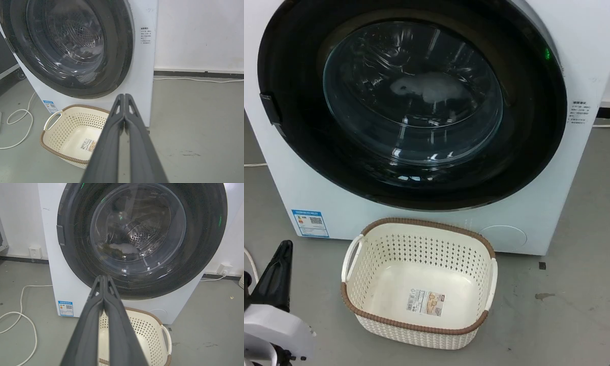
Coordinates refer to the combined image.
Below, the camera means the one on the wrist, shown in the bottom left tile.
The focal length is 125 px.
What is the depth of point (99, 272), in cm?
46.3
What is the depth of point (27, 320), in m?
0.656
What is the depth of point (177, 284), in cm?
44.7
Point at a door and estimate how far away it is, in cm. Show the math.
Pixel: (200, 233)
Opposite edges: (58, 241), (220, 241)
Apparent size = 220 - 58 = 162 px
Actual size: about 49.2 cm
Depth = focal length * actual size / apparent size = 125 * 49.2 / 162 = 38.0 cm
